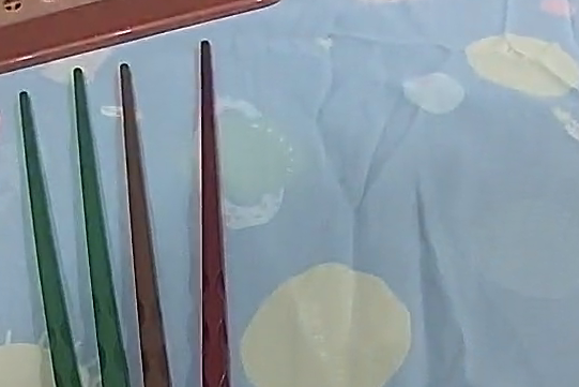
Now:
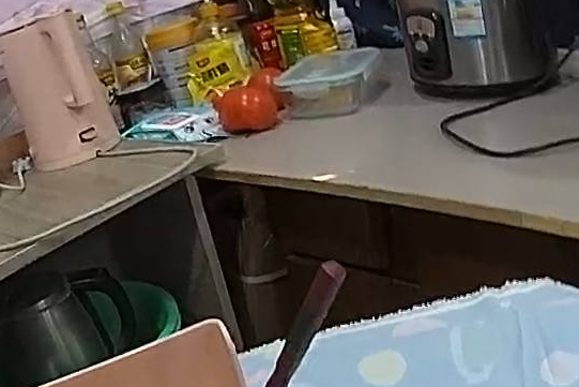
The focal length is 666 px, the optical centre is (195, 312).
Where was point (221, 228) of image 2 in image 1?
out of view
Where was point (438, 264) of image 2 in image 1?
out of view
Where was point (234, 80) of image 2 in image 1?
out of view
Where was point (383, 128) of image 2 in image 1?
out of view
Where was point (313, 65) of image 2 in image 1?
out of view
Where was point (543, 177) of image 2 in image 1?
out of view
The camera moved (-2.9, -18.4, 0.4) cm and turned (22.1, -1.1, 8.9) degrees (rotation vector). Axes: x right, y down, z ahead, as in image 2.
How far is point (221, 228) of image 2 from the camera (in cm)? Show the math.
In image 1: out of view, so can't triangulate
Depth ≈ 110.9 cm
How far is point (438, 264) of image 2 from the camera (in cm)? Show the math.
In image 1: out of view, so can't triangulate
Depth ≈ 80.6 cm
